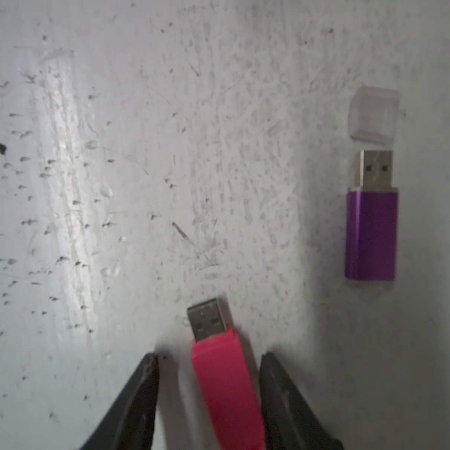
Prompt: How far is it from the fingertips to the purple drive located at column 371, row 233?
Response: ~7.5 cm.

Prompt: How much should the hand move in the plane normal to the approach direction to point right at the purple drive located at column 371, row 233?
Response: Right 5.8 cm, up 4.3 cm.

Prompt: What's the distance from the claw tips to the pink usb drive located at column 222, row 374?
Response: ~0.6 cm.

